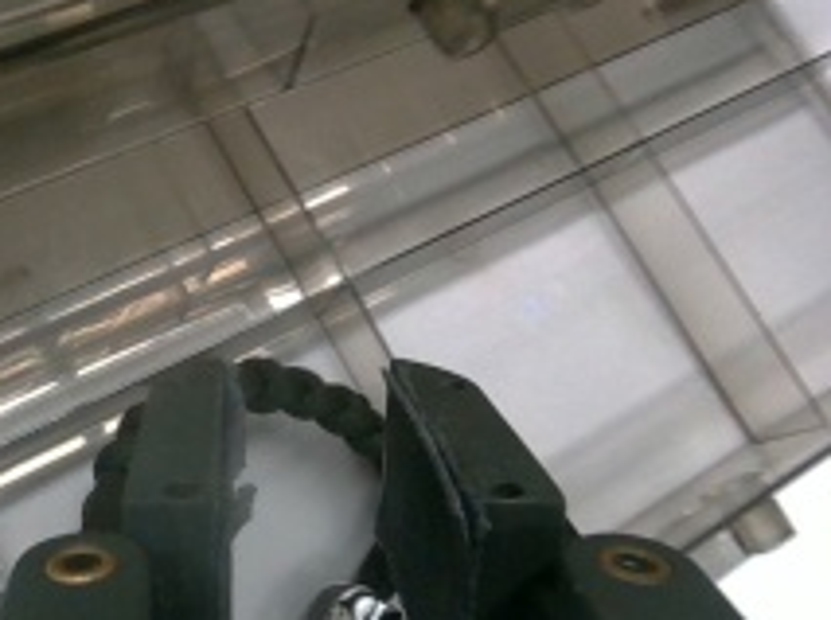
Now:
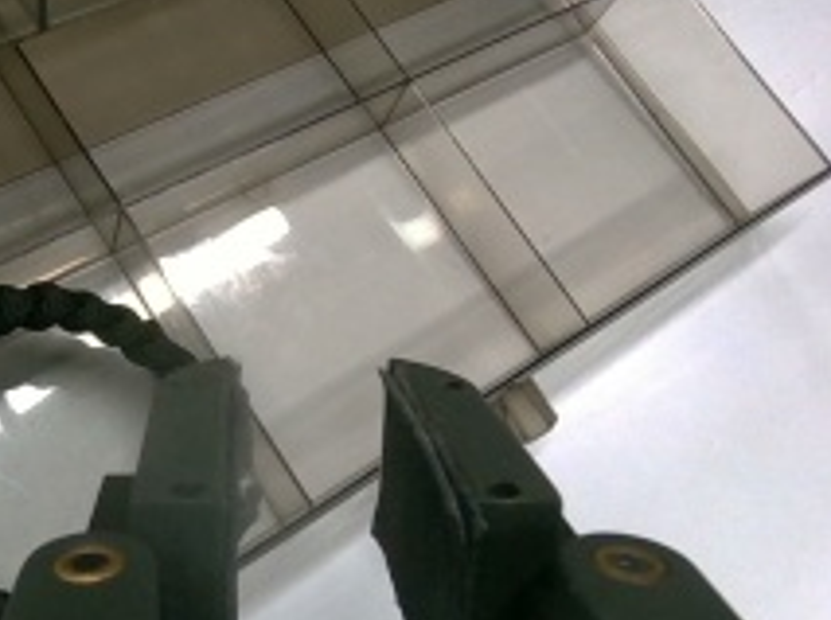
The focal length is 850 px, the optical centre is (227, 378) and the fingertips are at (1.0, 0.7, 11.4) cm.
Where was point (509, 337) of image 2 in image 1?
[720, 420]
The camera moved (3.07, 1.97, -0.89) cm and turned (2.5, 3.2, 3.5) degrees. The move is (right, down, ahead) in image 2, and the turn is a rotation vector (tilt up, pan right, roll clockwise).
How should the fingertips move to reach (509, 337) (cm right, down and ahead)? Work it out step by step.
Same point in image 1: (720, 420)
Lens distortion: small
With the camera's turn undone = (720, 420) rotated by (-2.5, -3.2, -3.5) degrees = (662, 427)
Parallax in x = 662 - 509 = 153 px
Pixels from centre = 662 - 227 = 435 px
Depth = (focal length · move right - pixels from centre · move ahead) / parallax = (850 · 3.07 - 435 · (-0.89)) / 153 = (2609.5 - (-387.15)) / 153 = 2996.65 / 153 = 19.6 cm
Right of the camera = (x - centre x) · depth / focal length = (509 - 227) · 19.6 / 850 = 6.5 cm
Down from the camera = (y - centre y) · depth / focal length = (337 - 378) · 19.6 / 850 = -0.9 cm
From the fingertips = (right, down, depth) - fingertips = (6.5, -0.9, 19.6) - (1.0, 0.7, 11.4) = (5.5, -1.6, 8.2) cm
Would the fingertips close on that exact spot? no
